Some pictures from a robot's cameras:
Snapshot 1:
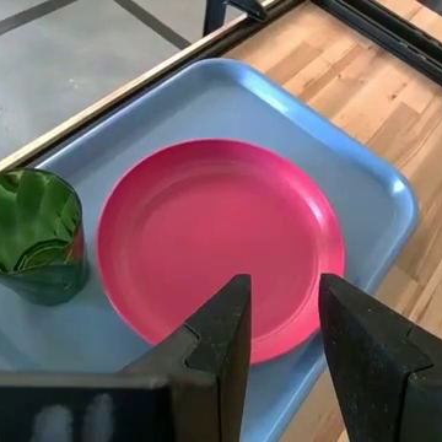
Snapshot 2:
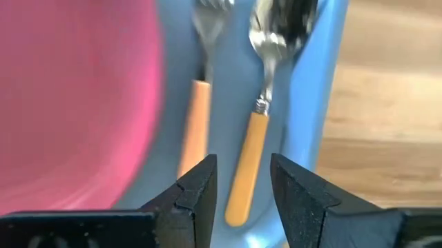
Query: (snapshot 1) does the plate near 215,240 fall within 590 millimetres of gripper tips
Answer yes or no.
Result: Yes.
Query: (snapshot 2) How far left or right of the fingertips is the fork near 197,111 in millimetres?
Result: Left by 30 millimetres.
